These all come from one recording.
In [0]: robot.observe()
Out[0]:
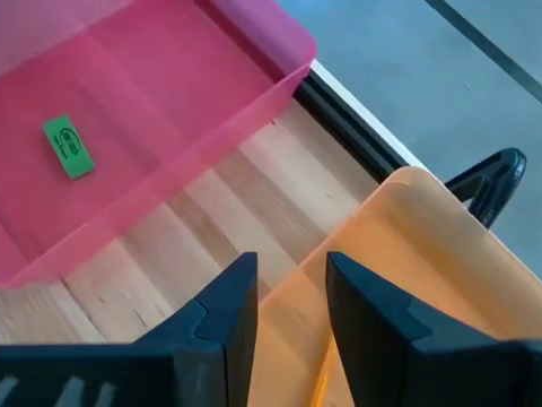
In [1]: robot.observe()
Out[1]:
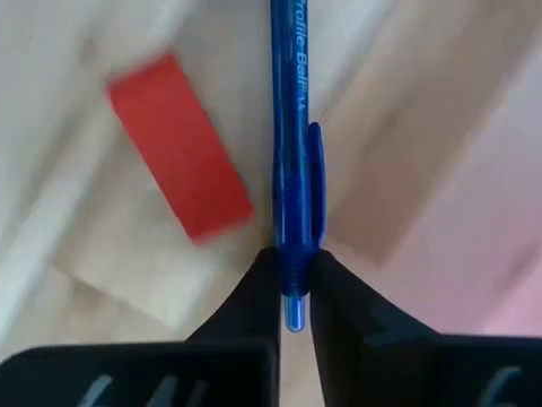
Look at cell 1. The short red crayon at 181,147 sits 0.098m from the camera.
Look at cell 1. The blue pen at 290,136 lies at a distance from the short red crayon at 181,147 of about 0.029m.
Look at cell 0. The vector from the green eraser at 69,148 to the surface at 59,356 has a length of 0.275m.
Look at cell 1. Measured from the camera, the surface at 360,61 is 0.101m away.
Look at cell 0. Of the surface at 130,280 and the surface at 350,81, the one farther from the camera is the surface at 350,81.
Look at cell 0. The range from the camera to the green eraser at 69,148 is 0.270m.
